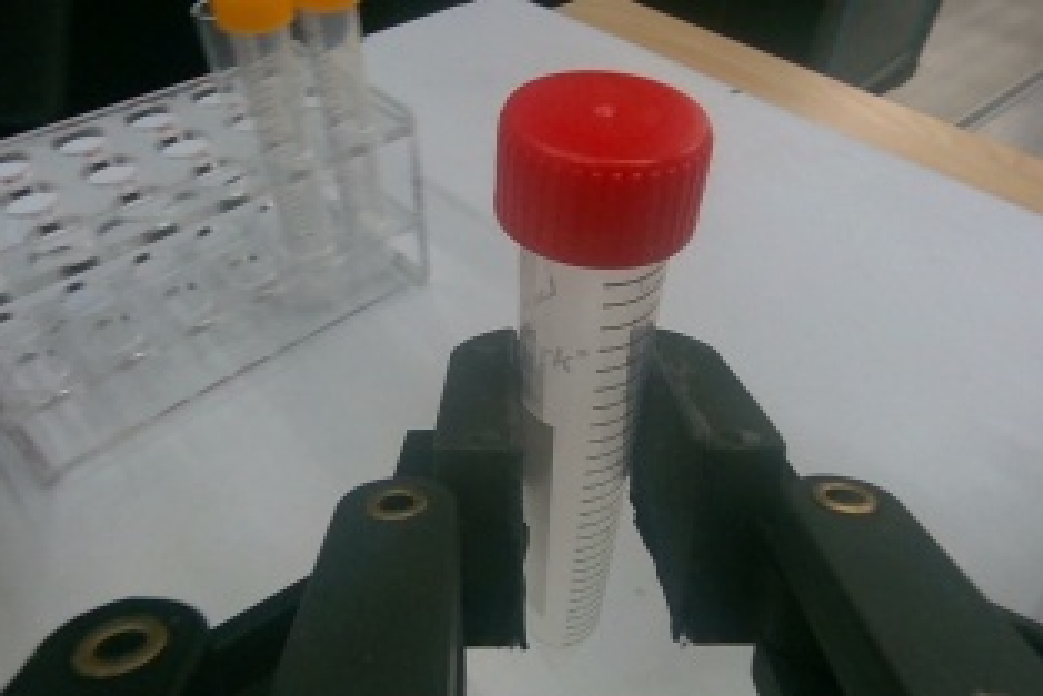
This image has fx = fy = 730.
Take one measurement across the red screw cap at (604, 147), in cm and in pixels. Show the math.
Real span ≈ 1.6 cm
Opposite edges: (604, 74), (604, 264)
Span in pixels = 264 − 74 = 190 px
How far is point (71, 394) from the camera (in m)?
0.216
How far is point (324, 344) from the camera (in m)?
0.271
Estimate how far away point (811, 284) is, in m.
0.302
